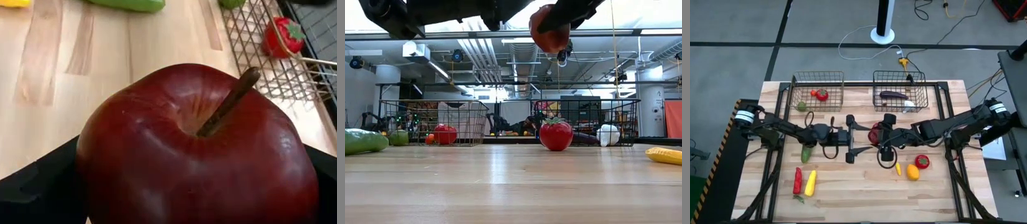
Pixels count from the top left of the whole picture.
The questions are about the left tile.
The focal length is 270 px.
range to the apple at x=198, y=165 from gripper tips (cm): 5.3
